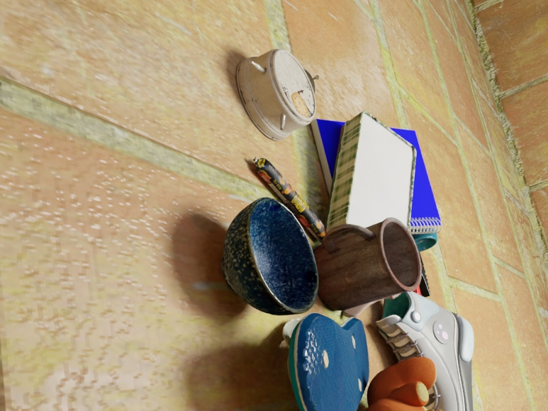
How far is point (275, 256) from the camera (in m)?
0.59
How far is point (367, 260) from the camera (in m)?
0.72
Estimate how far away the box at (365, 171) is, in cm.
88.9
